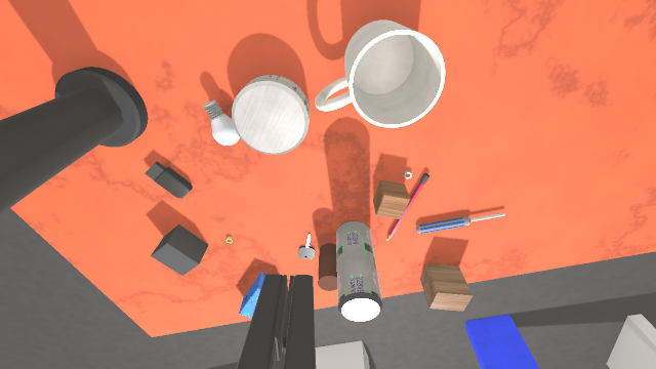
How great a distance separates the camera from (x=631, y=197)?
418 millimetres

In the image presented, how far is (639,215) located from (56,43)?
78.3 centimetres

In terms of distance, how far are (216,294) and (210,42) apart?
42.8 cm

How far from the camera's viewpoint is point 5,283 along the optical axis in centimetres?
159.2

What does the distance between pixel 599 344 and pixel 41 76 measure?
283.1 cm

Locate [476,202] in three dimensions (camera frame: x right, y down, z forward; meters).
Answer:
(0.213, 0.026, 0.424)

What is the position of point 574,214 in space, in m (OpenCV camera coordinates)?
(0.364, 0.045, 0.436)

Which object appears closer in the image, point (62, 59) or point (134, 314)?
point (62, 59)

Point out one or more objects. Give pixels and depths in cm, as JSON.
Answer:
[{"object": "mug", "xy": [388, 75], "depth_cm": 32.6}, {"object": "plug", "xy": [169, 179], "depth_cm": 38.9}, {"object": "block", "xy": [391, 200], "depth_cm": 37.9}, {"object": "bulb", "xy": [220, 124], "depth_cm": 33.3}, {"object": "pencil", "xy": [413, 198], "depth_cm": 41.1}, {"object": "can", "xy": [271, 115], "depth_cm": 31.9}]

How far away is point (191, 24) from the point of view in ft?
0.994

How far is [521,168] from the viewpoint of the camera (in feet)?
1.291

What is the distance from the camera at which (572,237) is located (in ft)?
1.509

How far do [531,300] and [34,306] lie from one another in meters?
2.838

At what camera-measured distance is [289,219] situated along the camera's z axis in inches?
17.46

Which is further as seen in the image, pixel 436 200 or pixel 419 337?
pixel 419 337

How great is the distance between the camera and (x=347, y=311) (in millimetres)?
345

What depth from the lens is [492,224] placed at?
0.447 metres
